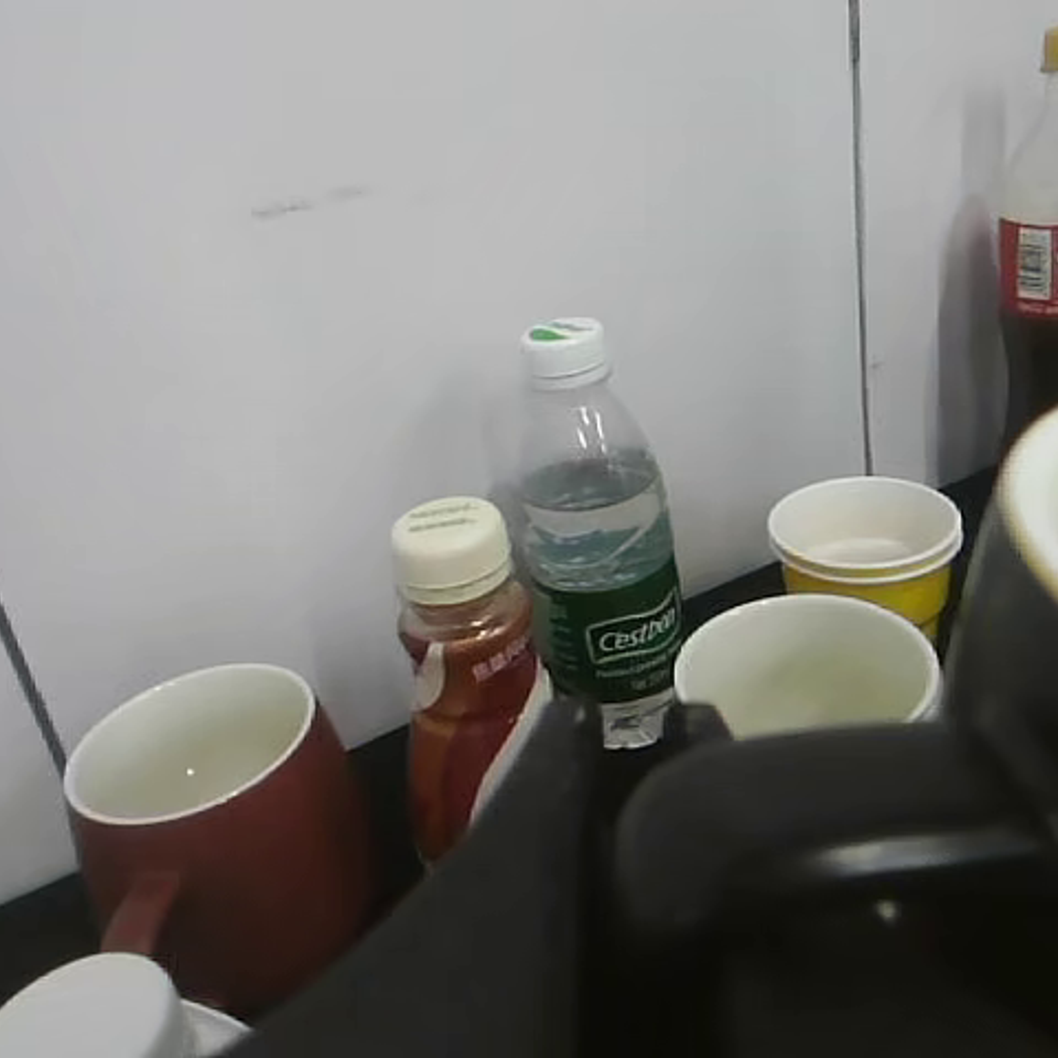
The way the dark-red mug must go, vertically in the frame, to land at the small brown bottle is up.
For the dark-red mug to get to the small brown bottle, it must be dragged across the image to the right.
